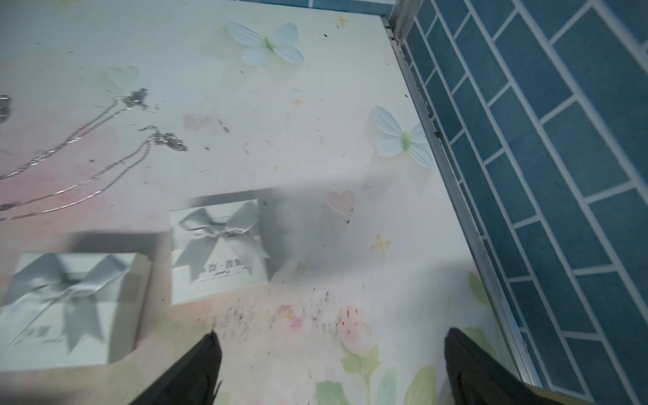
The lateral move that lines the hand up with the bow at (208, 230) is 4.2 inches to the left.
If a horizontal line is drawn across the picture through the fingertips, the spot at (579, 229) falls above it.
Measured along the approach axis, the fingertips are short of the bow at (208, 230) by 4.3 inches.
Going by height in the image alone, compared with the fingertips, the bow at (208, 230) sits higher.
